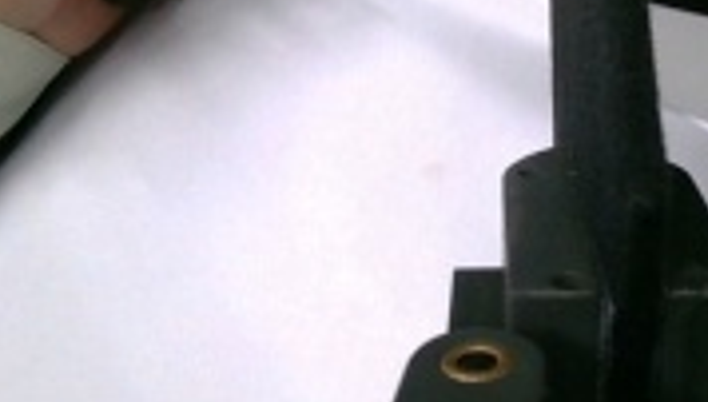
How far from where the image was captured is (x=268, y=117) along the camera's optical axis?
0.31 m

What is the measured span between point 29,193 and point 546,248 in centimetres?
34.5

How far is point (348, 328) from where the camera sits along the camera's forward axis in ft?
0.78

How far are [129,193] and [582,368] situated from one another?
0.29m

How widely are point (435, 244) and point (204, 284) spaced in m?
0.09

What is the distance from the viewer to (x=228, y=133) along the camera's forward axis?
1.058 ft

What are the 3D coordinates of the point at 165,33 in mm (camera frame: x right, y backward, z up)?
(-80, -395, 73)

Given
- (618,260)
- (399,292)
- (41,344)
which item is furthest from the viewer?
(41,344)

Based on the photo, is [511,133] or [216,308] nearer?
[511,133]

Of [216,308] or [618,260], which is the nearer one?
[618,260]

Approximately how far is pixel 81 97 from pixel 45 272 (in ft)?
0.31

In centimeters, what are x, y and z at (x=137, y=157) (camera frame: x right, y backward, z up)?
(-8.1, -35.4, 1.7)

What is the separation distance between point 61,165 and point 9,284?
54 millimetres

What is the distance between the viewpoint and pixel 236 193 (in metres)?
0.30

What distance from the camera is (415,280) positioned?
9.07 inches

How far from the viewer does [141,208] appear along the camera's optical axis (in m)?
0.33

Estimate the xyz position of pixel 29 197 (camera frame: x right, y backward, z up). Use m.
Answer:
(-0.132, -0.391, 0.002)

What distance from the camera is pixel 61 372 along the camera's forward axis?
0.31 m

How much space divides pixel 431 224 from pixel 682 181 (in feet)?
0.48

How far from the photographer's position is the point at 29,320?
0.34 metres

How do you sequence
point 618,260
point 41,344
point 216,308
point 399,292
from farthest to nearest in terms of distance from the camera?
point 41,344 → point 216,308 → point 399,292 → point 618,260

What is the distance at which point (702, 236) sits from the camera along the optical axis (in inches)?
3.19
